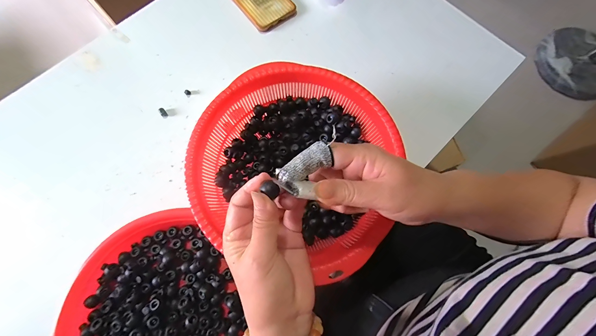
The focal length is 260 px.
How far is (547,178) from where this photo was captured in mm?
258

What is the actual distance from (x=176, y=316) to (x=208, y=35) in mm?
413

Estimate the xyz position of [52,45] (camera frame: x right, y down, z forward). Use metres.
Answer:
(-0.971, -0.483, 1.010)

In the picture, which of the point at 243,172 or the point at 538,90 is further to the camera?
the point at 538,90

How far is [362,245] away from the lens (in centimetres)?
25.3

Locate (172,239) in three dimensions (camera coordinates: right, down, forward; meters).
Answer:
(-0.162, 0.093, 0.330)

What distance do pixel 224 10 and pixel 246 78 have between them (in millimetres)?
221

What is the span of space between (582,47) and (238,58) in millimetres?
1322

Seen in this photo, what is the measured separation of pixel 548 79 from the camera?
38.26 inches

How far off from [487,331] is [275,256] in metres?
0.159

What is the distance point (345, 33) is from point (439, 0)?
169mm

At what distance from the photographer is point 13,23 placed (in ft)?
3.315

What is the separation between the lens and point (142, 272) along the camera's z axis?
12.09 inches

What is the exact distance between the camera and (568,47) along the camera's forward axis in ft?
3.187

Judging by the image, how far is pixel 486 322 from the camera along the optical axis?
0.185m

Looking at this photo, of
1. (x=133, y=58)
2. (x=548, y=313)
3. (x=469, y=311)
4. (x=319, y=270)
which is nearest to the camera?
(x=548, y=313)

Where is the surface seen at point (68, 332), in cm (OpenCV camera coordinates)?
(-25.5, 18.3, 28.4)

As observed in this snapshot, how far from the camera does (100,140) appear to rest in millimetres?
381

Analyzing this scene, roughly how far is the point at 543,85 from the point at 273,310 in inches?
52.58

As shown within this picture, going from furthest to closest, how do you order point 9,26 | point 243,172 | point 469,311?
1. point 9,26
2. point 243,172
3. point 469,311

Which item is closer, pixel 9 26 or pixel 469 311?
pixel 469 311

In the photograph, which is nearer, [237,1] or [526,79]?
[237,1]

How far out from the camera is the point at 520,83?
104.0cm
